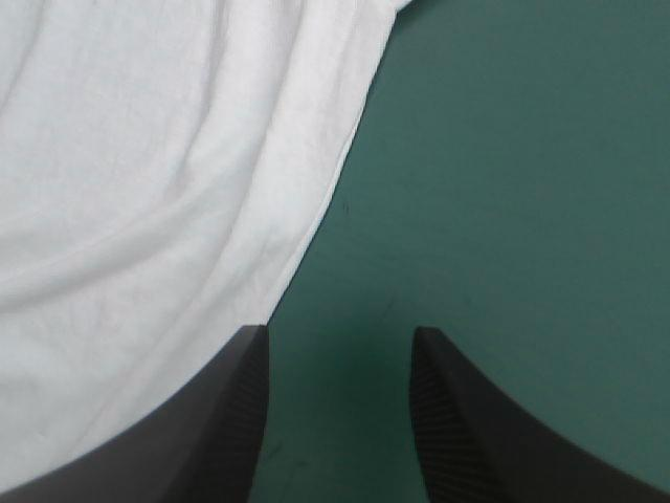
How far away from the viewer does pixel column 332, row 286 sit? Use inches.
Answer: 9.9 inches
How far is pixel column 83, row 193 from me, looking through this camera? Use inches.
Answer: 10.6 inches
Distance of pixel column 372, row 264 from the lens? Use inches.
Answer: 10.0 inches
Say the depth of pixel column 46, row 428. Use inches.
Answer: 9.7 inches
